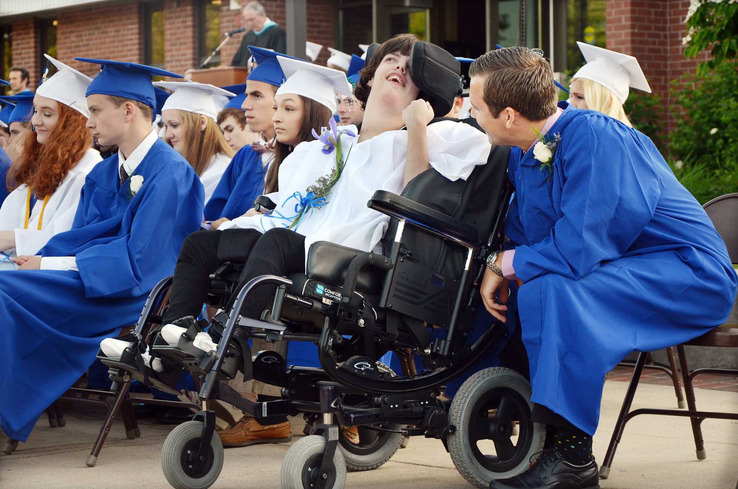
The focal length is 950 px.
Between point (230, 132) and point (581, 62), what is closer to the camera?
point (230, 132)

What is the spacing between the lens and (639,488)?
3.32m

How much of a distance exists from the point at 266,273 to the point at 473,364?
2.70ft

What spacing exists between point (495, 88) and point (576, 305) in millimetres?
782

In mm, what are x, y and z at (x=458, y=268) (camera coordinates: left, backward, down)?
(-310, -3281, 82)

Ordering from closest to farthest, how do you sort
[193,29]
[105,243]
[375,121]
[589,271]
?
[589,271] → [375,121] → [105,243] → [193,29]

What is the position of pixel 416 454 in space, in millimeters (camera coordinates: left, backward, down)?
(-200, -4020, 893)

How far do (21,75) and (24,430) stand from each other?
8.98 meters

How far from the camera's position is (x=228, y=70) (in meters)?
11.6

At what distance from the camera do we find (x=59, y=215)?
4.96 m

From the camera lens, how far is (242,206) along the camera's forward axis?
5.38 metres

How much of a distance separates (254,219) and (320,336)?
0.72 meters

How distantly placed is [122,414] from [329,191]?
5.22 ft

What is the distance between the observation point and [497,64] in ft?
10.6

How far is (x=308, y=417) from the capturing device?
142 inches

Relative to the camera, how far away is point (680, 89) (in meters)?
10.8

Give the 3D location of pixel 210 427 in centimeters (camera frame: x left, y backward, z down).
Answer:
(55, -327, 63)

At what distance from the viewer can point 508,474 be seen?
321 centimetres

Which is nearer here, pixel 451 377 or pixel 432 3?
pixel 451 377

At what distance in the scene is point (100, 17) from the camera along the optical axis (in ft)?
53.2

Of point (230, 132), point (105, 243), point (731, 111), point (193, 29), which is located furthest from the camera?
point (193, 29)

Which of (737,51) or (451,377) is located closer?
(451,377)

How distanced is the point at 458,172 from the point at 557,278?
0.52m
